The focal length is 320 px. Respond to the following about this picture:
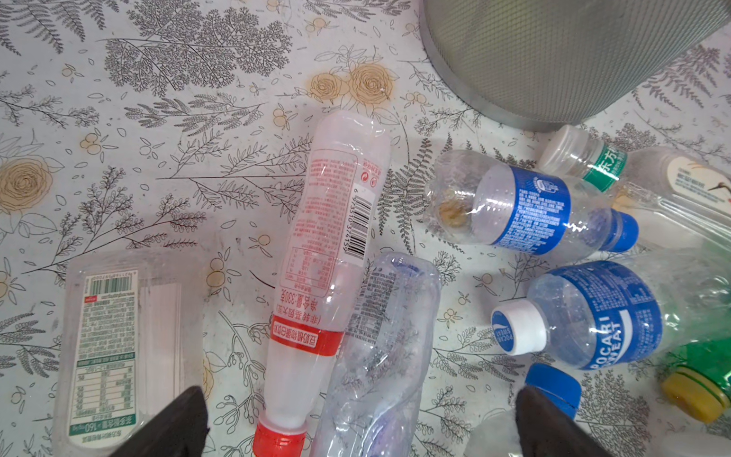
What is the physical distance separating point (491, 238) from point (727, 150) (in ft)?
1.005

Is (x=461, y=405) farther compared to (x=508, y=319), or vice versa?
(x=461, y=405)

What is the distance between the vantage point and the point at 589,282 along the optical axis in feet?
0.665

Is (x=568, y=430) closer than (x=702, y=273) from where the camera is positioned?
Yes

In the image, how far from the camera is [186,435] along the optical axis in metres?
0.082

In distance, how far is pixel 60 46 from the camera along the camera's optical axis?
0.263 meters

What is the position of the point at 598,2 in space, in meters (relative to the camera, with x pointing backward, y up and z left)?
(-0.184, 0.122, -0.135)

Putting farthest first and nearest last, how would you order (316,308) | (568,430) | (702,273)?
(702,273)
(316,308)
(568,430)

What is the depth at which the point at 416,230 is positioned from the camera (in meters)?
0.259

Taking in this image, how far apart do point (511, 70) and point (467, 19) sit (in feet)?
0.164

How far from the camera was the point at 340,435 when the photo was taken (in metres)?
0.185

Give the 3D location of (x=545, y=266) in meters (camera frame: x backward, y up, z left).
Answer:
(-0.263, -0.029, -0.148)

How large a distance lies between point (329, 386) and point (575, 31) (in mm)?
260

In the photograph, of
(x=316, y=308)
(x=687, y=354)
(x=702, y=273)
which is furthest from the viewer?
(x=687, y=354)

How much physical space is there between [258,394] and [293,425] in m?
0.040

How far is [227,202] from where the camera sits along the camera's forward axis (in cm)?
24.6

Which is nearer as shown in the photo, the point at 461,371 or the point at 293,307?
the point at 293,307

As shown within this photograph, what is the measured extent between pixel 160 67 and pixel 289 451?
0.294 metres

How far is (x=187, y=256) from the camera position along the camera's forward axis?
0.762ft

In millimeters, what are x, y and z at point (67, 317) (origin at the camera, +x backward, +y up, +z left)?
(-165, -43, 156)

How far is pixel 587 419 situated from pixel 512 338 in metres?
0.102

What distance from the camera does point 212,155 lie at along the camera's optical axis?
0.254 metres

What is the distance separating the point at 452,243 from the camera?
0.850 ft
